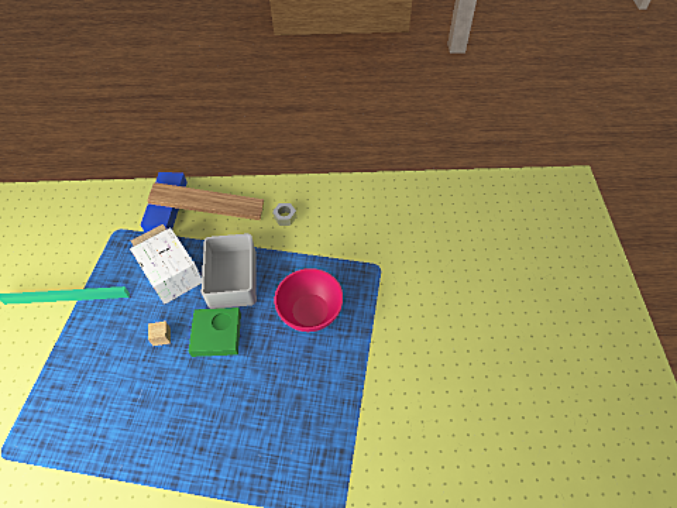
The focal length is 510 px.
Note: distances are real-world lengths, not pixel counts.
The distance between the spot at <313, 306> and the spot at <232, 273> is 0.164 meters.
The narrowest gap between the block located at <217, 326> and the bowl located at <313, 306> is 0.066 meters.
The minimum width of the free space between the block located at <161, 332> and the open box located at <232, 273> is 0.071 meters.
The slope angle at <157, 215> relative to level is 0 degrees.
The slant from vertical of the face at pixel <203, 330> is 89 degrees.
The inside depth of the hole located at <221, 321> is 0.006 meters.
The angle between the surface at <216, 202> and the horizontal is 9 degrees.
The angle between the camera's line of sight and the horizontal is 57 degrees.
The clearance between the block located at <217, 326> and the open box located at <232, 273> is 0.010 meters.
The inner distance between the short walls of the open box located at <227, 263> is 0.111 meters.
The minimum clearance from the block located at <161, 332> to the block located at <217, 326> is 0.038 meters.
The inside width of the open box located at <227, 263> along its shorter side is 0.076 meters.
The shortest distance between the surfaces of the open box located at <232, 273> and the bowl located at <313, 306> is 0.041 meters.
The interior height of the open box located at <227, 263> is 0.046 meters.
